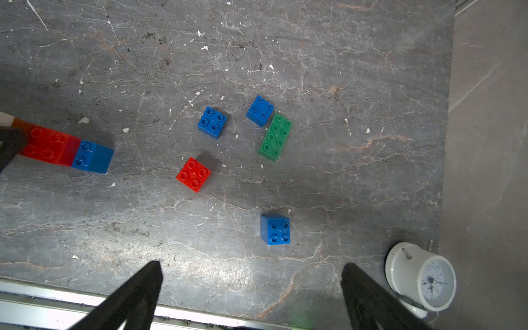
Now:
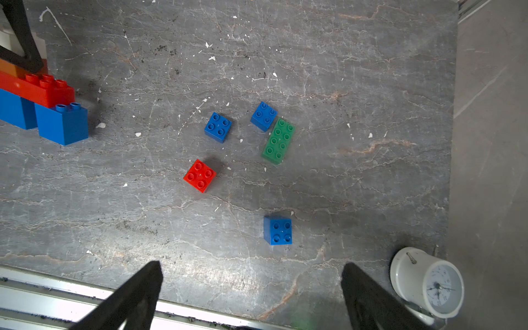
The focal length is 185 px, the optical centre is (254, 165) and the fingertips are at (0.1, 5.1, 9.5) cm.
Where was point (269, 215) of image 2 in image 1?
[266, 214]
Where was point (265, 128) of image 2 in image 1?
[262, 123]
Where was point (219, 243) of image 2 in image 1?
[214, 243]
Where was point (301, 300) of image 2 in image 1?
[298, 298]
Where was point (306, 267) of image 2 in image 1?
[304, 265]
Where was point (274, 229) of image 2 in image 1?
[272, 229]
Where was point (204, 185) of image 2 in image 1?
[199, 184]
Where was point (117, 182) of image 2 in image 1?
[104, 181]
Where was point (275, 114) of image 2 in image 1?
[272, 109]
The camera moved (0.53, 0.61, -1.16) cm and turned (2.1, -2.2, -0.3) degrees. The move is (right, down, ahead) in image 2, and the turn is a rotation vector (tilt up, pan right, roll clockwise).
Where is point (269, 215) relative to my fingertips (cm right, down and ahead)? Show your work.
In image 1: (266, 214)
Lens distortion: small
With the camera's turn undone = (266, 214) rotated by (-2.1, 2.2, 0.3) degrees = (273, 222)
Shift in y = 222 − 215 = 7 px, too small to triangulate
Estimated depth ≈ 29.5 cm
Right of the camera ≈ 2.4 cm
Down from the camera ≈ 7.5 cm
Offset = (right, down, depth) − fingertips = (2.4, 7.5, 29.5) − (0.1, 5.1, 9.5) = (2.3, 2.4, 20.0) cm
Between the fingers? no
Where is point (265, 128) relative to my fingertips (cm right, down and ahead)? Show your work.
In image 1: (262, 123)
Lens distortion: small
With the camera's turn undone = (262, 123) rotated by (-2.1, 2.2, 0.3) degrees = (269, 130)
Shift in x = 269 − 265 = 4 px, too small to triangulate
Estimated depth ≈ 30.2 cm
Right of the camera ≈ 1.8 cm
Down from the camera ≈ -5.6 cm
Offset = (right, down, depth) − fingertips = (1.8, -5.6, 30.2) − (0.1, 5.1, 9.5) = (1.7, -10.7, 20.7) cm
Between the fingers? no
